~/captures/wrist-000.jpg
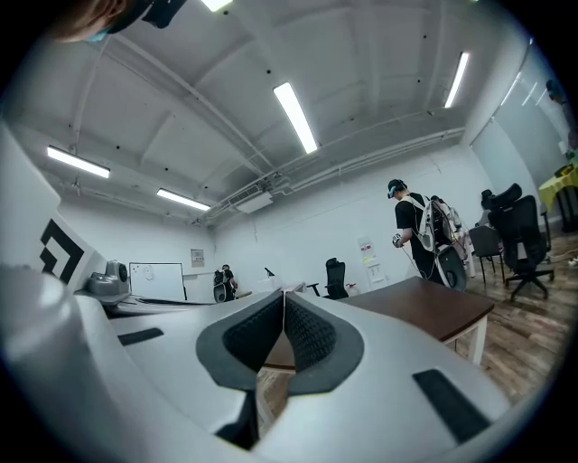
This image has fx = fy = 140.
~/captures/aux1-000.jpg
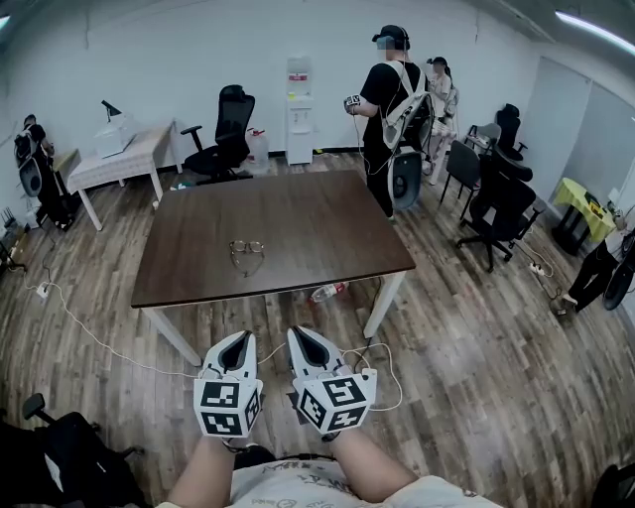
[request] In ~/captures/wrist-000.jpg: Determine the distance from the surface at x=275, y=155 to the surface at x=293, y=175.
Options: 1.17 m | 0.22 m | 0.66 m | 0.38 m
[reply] 0.66 m
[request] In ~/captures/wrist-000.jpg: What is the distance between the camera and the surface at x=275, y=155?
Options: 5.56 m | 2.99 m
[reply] 2.99 m
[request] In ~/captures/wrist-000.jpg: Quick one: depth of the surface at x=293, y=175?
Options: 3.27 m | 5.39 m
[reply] 3.27 m
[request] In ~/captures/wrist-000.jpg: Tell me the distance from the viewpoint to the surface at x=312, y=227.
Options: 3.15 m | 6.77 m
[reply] 3.15 m
